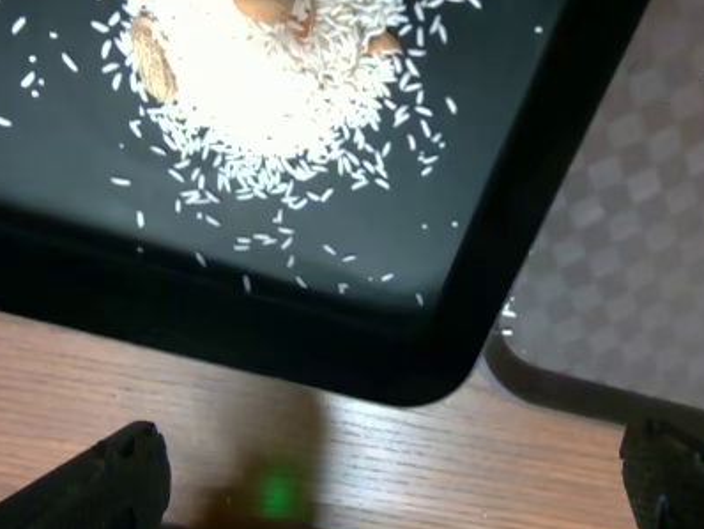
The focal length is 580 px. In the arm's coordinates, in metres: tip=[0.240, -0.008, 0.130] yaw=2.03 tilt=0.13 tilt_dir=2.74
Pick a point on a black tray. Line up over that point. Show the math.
Black tray: pixel (36, 252)
Going straight down, the gripper lands at: (356, 204)
Error right in the image ≈ -0.121 m
Error up in the image ≈ -0.014 m
Image right, in the arm's axes = (cos(yaw), sin(yaw)) = (cos(2.03), sin(2.03)) = (-0.443, 0.896)
Image up, in the arm's axes = (-sin(yaw), cos(yaw)) = (-0.896, -0.443)
Move = error right * image right + error up * image up = -0.121 * (-0.443, 0.896) + (-0.014) * (-0.896, -0.443) = (0.066, -0.102) m
New position = tip + move = (0.240, -0.008) + (0.066, -0.102) = (0.306, -0.110) m
Length of the move = sqrt(0.066^2 + (-0.102)^2) = 0.121 m
Already lined up (within 0.02 m)? 0.121 >= 0.02, so no
